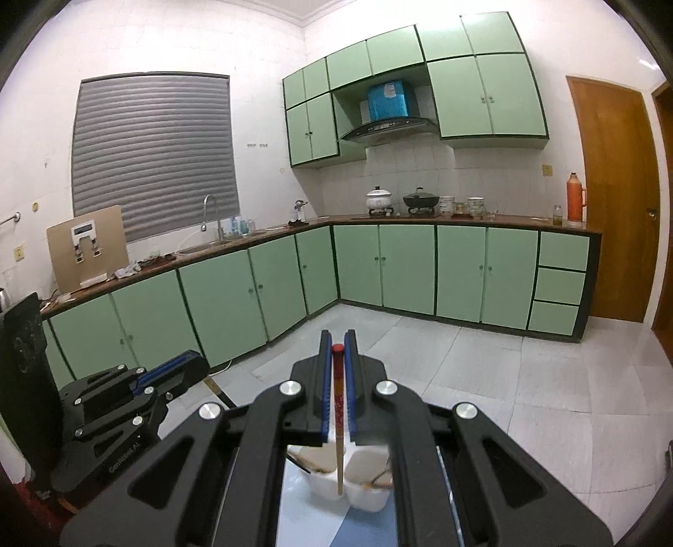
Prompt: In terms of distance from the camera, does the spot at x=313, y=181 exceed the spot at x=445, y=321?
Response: yes

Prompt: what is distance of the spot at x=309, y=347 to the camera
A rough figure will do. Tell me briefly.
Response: Roughly 1.8 m.

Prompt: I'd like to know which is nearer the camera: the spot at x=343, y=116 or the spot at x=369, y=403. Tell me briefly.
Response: It's the spot at x=369, y=403.

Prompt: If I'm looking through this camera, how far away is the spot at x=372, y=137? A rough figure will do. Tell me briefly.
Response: 2.0 m or so.

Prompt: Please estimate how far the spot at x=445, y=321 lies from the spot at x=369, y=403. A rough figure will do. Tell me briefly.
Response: It's about 2.0 m.

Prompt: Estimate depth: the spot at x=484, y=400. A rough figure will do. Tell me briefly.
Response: I'd estimate 1.0 m.

